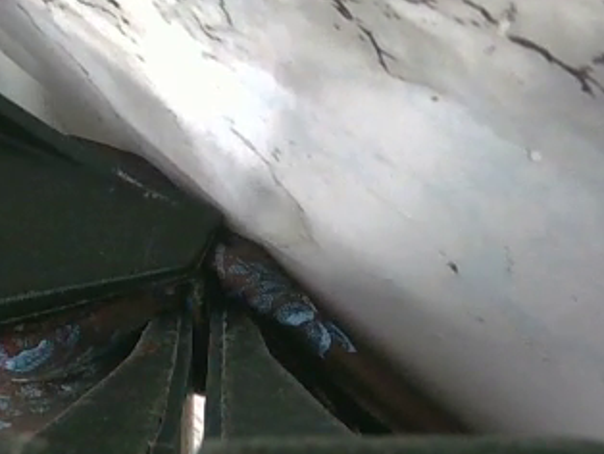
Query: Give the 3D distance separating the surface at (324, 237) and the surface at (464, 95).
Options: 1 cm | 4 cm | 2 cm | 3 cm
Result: 4 cm
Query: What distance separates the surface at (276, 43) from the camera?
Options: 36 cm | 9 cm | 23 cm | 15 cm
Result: 9 cm
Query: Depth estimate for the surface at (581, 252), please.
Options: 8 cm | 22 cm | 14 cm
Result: 8 cm
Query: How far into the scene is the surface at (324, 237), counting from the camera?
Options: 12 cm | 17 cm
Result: 12 cm
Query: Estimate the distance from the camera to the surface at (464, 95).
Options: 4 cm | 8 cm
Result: 8 cm
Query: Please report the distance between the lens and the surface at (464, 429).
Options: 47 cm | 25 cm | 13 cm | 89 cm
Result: 13 cm
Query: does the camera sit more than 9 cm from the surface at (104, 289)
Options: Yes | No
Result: Yes
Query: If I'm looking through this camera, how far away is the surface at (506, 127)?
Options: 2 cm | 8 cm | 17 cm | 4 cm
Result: 8 cm
